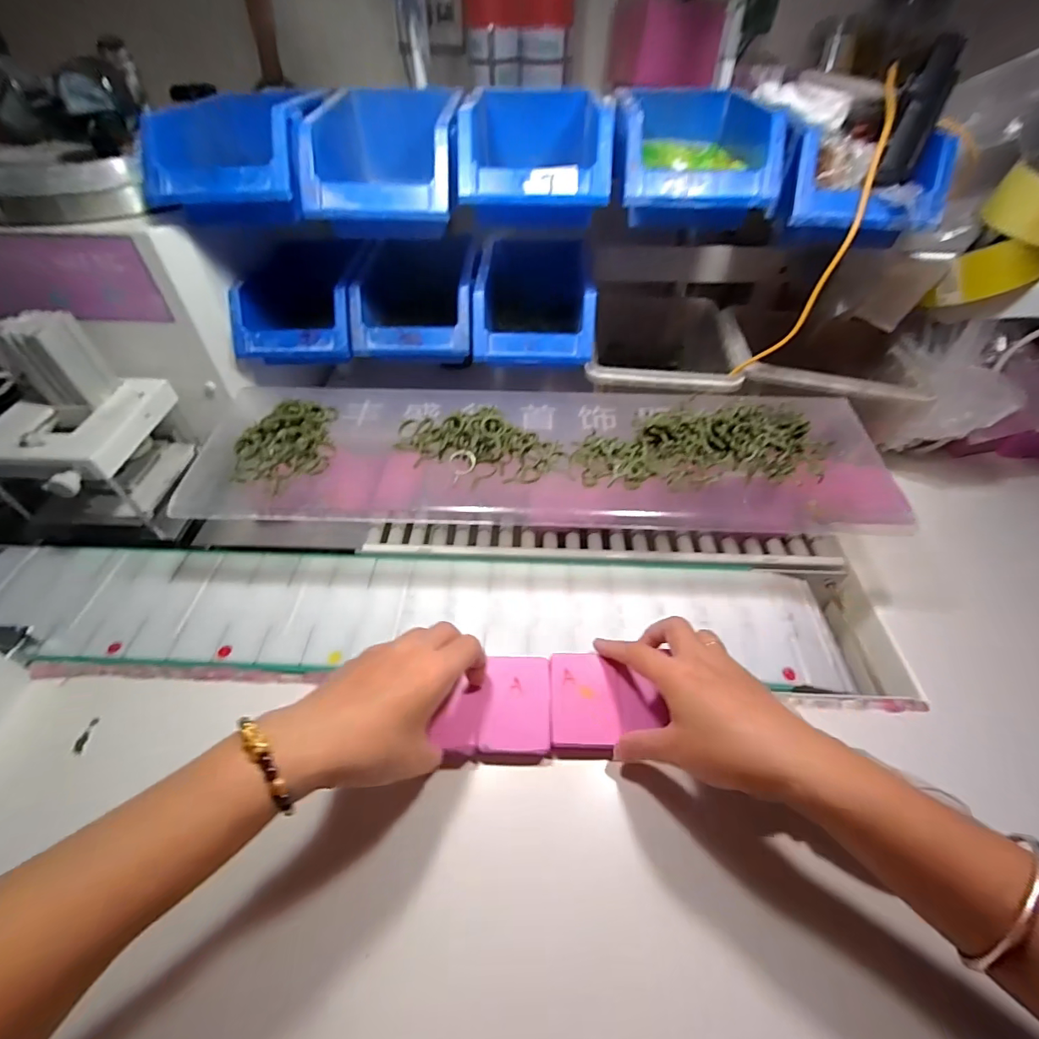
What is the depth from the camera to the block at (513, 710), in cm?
37.2
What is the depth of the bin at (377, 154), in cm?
45.2
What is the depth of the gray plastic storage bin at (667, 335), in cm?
57.7
